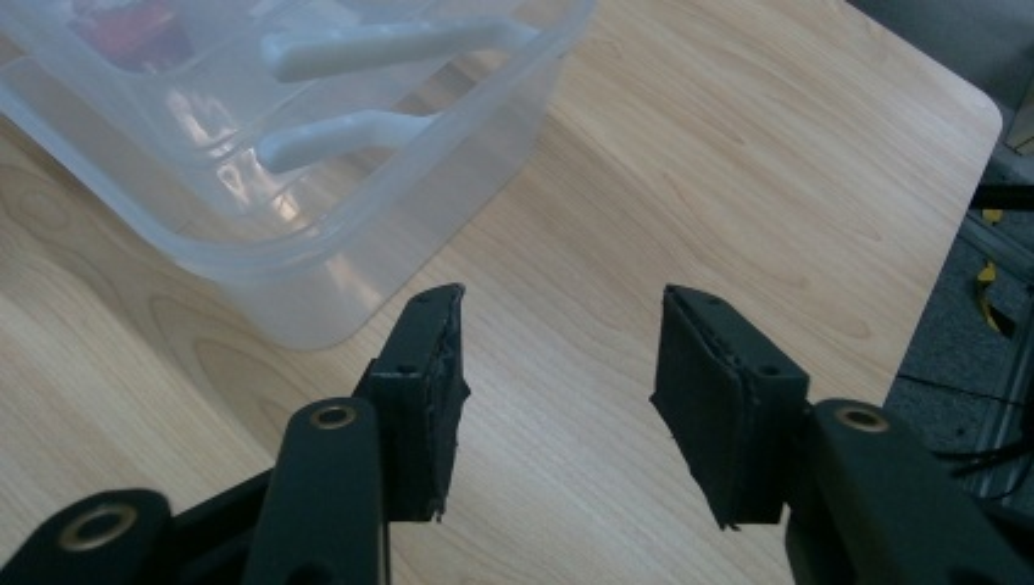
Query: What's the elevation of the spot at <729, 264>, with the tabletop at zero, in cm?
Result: 0.0 cm
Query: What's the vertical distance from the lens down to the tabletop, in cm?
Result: 23.5 cm
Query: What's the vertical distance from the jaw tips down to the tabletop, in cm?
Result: 13.2 cm
